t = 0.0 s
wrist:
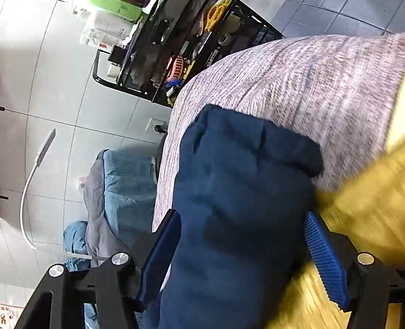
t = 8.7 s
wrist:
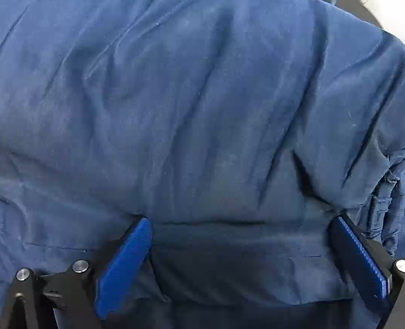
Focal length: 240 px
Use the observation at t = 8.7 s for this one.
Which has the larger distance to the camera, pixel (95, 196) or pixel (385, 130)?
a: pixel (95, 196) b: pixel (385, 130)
a

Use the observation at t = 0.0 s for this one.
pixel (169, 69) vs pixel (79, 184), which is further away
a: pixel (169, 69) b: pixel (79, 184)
b

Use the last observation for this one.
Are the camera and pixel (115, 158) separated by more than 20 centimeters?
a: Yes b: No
b

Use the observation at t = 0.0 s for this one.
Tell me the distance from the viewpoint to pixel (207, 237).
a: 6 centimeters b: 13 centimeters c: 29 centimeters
b

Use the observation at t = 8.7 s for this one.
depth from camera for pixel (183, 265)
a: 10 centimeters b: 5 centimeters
a

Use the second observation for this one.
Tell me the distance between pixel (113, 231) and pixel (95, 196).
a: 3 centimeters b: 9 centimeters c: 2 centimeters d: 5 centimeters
c

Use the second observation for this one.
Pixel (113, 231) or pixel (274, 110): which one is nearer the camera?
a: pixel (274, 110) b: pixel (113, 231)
a

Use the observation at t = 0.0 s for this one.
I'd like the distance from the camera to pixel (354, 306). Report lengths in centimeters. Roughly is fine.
5 centimeters

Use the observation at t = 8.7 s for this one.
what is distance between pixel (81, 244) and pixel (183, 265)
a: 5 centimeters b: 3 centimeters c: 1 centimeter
a

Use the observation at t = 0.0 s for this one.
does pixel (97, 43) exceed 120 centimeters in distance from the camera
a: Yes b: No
b

